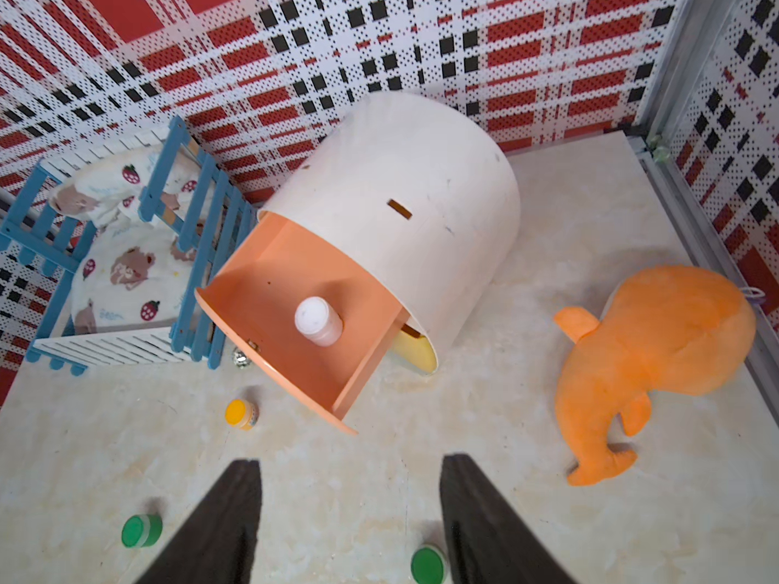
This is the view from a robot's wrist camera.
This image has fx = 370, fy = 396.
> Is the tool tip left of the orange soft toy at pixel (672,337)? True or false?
True.
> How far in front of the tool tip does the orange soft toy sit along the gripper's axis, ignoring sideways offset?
214mm from the fingertips.
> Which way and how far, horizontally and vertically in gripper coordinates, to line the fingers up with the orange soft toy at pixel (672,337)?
It's 293mm right and 107mm down.
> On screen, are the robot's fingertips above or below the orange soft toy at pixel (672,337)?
In the picture, the robot's fingertips are below the orange soft toy at pixel (672,337).
